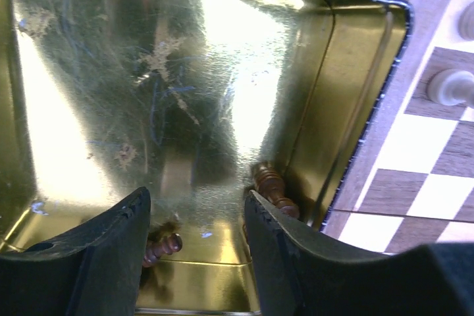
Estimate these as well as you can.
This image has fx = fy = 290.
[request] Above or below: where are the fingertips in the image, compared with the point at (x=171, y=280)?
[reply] Above.
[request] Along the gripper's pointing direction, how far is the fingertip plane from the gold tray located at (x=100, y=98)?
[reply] 0.032 m.
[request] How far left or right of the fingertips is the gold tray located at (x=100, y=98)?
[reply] Left by 0.048 m.
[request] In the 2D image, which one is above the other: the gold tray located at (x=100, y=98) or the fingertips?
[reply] The gold tray located at (x=100, y=98).
